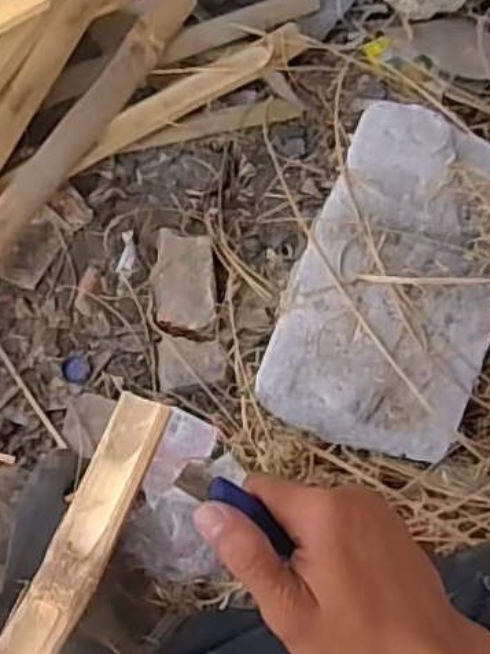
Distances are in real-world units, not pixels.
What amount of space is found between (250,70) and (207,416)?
41.6 centimetres

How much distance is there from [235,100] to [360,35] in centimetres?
18.8

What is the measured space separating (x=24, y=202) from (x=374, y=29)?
49.4 centimetres

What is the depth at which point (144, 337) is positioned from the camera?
818 mm

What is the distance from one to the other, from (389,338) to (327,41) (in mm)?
444

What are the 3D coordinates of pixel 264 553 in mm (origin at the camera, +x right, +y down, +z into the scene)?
(9, 103, 345)

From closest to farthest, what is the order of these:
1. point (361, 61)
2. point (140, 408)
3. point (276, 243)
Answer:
point (140, 408)
point (276, 243)
point (361, 61)

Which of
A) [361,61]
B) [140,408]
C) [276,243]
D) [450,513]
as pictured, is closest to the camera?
[140,408]

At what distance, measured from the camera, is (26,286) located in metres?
0.84

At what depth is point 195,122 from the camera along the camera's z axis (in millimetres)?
901

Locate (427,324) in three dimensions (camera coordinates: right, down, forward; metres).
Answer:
(0.174, -0.001, 0.746)

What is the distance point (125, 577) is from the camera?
2.434 feet

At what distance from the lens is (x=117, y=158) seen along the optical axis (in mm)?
897

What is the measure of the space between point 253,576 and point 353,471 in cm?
43.5

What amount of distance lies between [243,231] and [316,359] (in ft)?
0.72

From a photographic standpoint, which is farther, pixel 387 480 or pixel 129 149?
pixel 129 149

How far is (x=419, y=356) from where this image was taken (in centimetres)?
74.0

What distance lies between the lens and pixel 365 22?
99.6cm

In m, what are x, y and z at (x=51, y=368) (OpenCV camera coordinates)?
(-0.205, 0.045, 0.807)

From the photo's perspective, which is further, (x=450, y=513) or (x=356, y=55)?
(x=356, y=55)

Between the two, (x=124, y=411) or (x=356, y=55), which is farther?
(x=356, y=55)

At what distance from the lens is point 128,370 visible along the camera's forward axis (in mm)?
807

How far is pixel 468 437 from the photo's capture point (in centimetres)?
77.7
